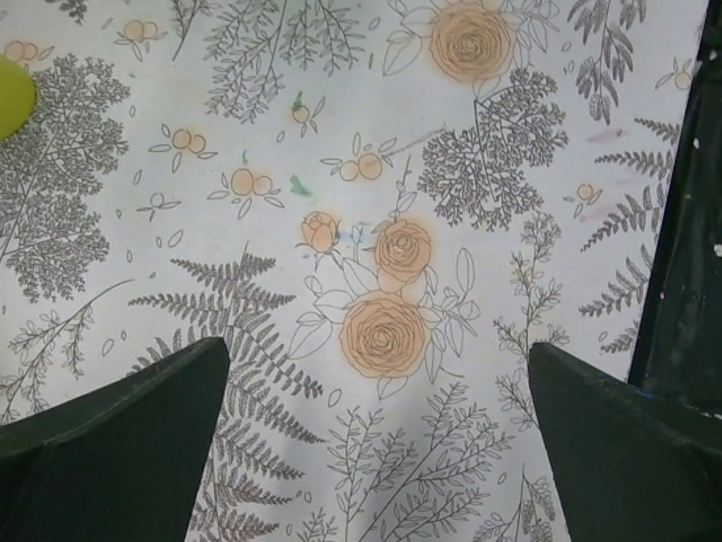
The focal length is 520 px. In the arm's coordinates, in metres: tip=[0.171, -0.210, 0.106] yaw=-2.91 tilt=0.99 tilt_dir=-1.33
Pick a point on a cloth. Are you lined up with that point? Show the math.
Cloth: at (386, 180)
Where the gripper would land, going straight down: (380, 351)
Error right in the image ≈ 0.003 m
Error up in the image ≈ 0.081 m
Image right, in the arm's axes = (cos(yaw), sin(yaw)) = (cos(-2.91), sin(-2.91)) = (-0.973, -0.230)
Image up, in the arm's axes = (-sin(yaw), cos(yaw)) = (0.230, -0.973)
Move = error right · image right + error up · image up = 0.003 · (-0.973, -0.230) + 0.081 · (0.230, -0.973) = (0.016, -0.080) m
Goal = tip + move = (0.171, -0.210) + (0.016, -0.080) = (0.187, -0.290) m
Distance to move = √(0.016² + (-0.080)²) = 0.082 m
Lined up (within 0.02 m)? 0.082 ≥ 0.02, so no
